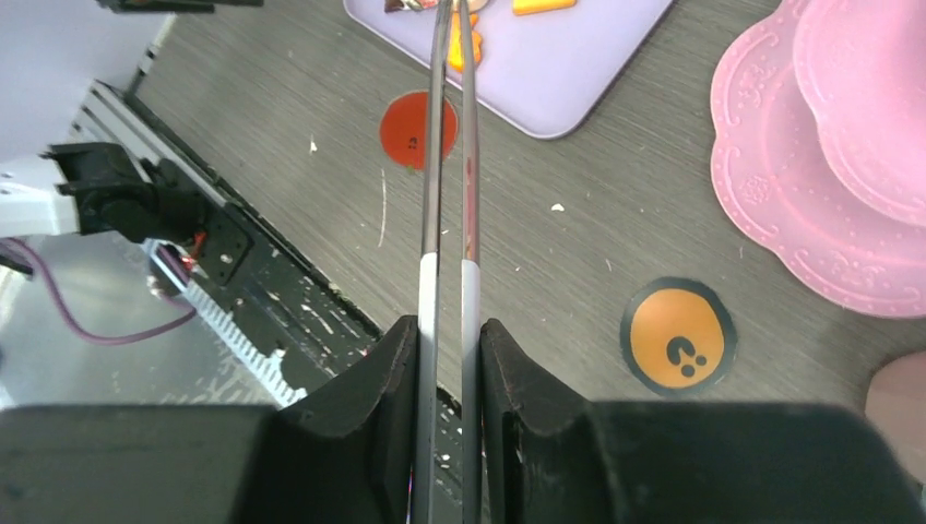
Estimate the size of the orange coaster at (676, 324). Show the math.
Real span ≈ 8.5 cm
Edges: (643, 288), (709, 384)
Span in the image = √((709 - 643)² + (384 - 288)²) = 116 px
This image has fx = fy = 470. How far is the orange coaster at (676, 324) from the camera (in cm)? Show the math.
Distance from the camera = focal length × real span / span in the image = 470 × 8.5 / 116 = 34.4 cm
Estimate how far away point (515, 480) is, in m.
0.07
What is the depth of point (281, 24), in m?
0.55
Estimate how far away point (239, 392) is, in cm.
52.4
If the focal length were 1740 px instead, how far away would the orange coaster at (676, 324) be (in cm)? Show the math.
Distance from the camera = focal length × real span / span in the image = 1740 × 8.5 / 116 = 127.5 cm
